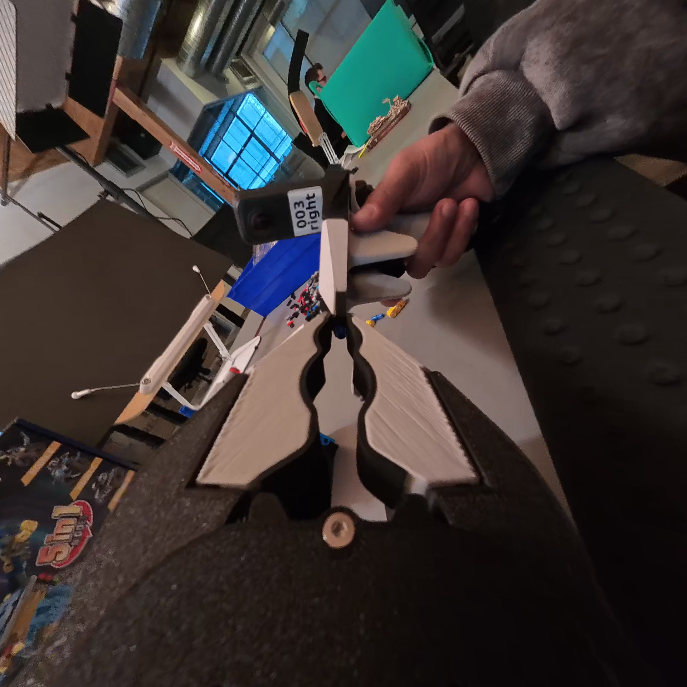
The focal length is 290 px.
whats closer to the camera the surface at (637,575) or the surface at (594,246)
Answer: the surface at (637,575)
whats closer to the camera the surface at (569,218) or the surface at (415,463)
Answer: the surface at (415,463)
whats closer to the camera the surface at (111,158) or the surface at (151,121)
Answer: the surface at (151,121)
what's the real distance the surface at (415,463) to the surface at (569,218)
Answer: 206 mm
In three-dimensional space, how far apart are the surface at (111,158) and the surface at (151,121)?
Answer: 1472 mm
Quick one: depth of the surface at (452,525)?
Answer: 56 mm
